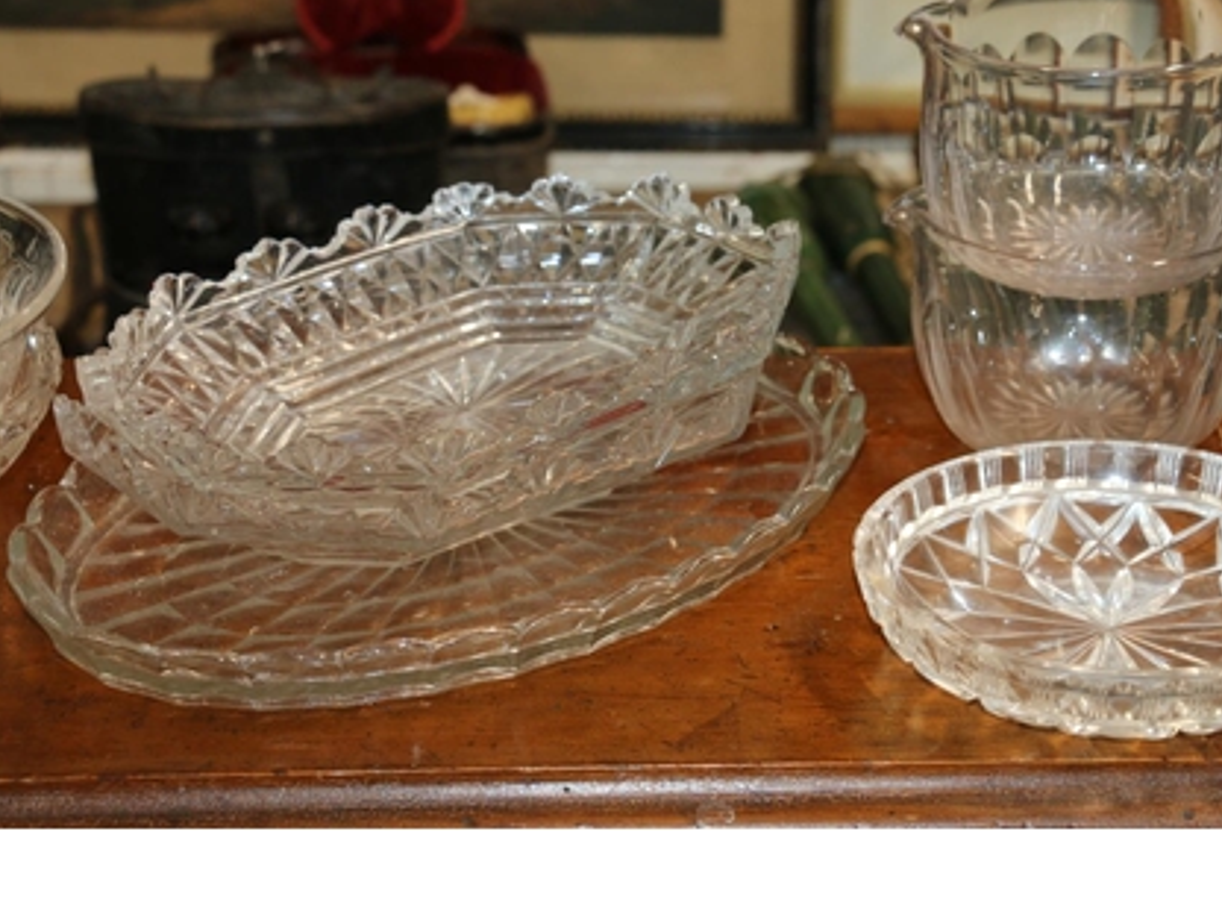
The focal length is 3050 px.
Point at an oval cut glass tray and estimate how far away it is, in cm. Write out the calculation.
Location: (445, 595)
Opposite edges: (51, 636), (832, 489)
Size in the image = √((832 − 51)² + (636 − 489)²) = 795 px
Real size ≈ 26.9 cm
Distance from the camera = focal length × real size / size in the image = 3050 × 26.9 / 795 = 103.2 cm
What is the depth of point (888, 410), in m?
1.167
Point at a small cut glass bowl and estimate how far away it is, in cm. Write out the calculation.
Location: (439, 371)
Opposite edges: (69, 448), (791, 283)
Size in the image = √((791 − 69)² + (448 − 283)²) = 741 px
Real size ≈ 27.1 cm
Distance from the camera = focal length × real size / size in the image = 3050 × 27.1 / 741 = 111.5 cm
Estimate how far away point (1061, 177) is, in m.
1.143
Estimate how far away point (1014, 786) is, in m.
0.958
